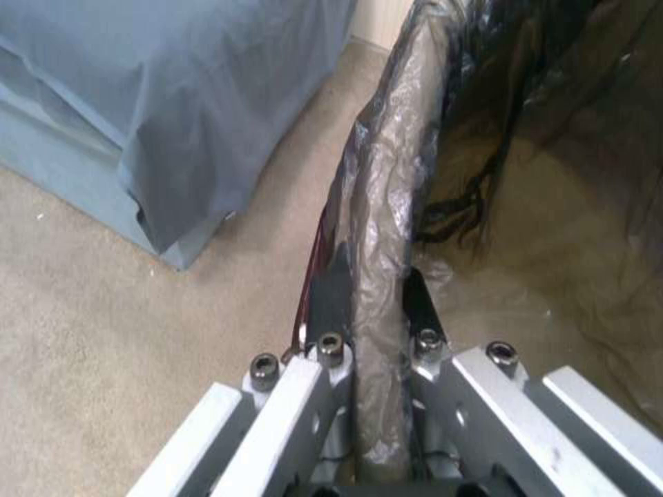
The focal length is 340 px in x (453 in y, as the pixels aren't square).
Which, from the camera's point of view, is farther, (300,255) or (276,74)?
(300,255)

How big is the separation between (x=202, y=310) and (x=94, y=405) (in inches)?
6.50

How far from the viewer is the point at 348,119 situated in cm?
80.5

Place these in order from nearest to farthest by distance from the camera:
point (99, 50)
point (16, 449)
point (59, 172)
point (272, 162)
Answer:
point (99, 50), point (16, 449), point (59, 172), point (272, 162)

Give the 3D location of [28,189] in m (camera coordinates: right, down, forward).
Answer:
(-0.517, -0.081, 0.571)

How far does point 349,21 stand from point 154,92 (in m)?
0.55

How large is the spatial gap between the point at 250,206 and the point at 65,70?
0.35 metres

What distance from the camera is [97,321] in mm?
495

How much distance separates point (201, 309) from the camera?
1.746 feet

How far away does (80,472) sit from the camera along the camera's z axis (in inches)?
15.99

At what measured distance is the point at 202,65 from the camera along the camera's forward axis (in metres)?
0.37

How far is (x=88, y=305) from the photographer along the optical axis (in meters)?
0.50

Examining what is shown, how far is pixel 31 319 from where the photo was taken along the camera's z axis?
0.47 m

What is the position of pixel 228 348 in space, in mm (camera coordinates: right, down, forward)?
(-152, 109, 509)

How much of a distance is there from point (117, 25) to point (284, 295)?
34.8cm

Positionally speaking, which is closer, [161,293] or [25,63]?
[25,63]

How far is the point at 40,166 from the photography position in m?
0.52

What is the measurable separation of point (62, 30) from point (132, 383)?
33.1cm

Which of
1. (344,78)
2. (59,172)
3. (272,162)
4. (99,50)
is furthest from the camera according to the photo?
(344,78)

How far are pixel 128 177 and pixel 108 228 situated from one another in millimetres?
300

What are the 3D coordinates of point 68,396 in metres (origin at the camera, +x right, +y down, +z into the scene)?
(-0.347, 0.144, 0.443)

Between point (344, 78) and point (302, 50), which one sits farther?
point (344, 78)

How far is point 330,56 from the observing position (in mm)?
680
